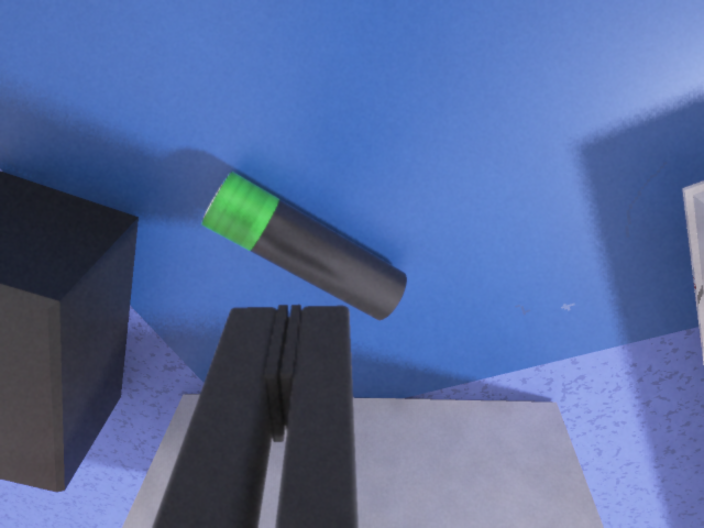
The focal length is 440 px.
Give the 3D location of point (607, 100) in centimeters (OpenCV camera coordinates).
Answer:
(5.3, -3.4, 9.2)

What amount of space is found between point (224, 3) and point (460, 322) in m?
0.098

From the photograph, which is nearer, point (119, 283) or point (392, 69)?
point (392, 69)

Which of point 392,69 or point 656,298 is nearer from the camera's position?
point 392,69

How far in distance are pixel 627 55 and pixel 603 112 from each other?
0.011m

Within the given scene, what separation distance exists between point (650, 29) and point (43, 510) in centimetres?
29.7

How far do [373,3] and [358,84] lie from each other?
0.049ft

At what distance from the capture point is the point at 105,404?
0.462ft

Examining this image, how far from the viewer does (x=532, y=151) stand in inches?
3.90

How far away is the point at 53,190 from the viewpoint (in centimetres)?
11.0

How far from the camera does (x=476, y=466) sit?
0.423 ft

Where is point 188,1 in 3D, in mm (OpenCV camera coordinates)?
(-32, -51, 86)

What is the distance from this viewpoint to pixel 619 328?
12.7cm

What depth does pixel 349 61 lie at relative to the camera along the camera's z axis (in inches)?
3.57

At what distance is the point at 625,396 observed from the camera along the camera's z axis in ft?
0.471

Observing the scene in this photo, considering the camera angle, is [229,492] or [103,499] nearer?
[229,492]

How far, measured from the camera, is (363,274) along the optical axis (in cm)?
10.6
